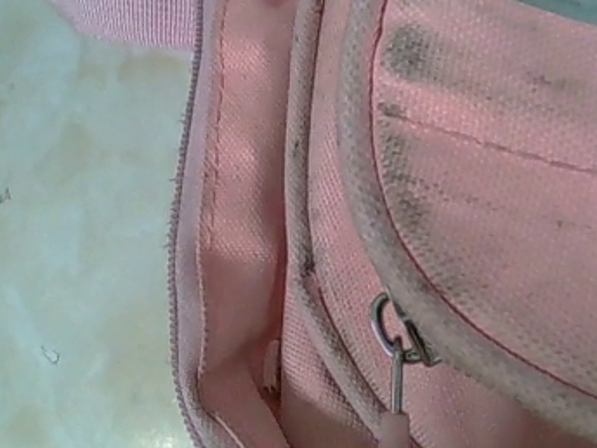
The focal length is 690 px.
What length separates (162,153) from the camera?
216mm

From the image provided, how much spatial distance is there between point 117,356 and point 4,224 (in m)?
0.063

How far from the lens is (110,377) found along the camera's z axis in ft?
0.677

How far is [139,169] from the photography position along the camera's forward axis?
0.218 metres

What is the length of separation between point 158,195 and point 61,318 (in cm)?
4.8

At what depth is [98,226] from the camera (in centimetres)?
21.9

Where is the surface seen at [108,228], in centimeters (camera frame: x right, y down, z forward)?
(-5.8, 0.1, 21.8)

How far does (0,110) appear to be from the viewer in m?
0.246

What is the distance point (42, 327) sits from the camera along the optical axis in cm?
22.0

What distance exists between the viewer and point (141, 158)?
0.219 meters

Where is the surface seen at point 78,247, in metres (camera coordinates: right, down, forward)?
(-0.067, 0.007, 0.220)

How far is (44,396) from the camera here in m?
0.214

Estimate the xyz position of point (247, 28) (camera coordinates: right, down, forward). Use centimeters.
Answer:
(-1.2, -4.7, 16.8)

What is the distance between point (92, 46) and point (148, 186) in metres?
0.057

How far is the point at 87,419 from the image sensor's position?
0.677 feet
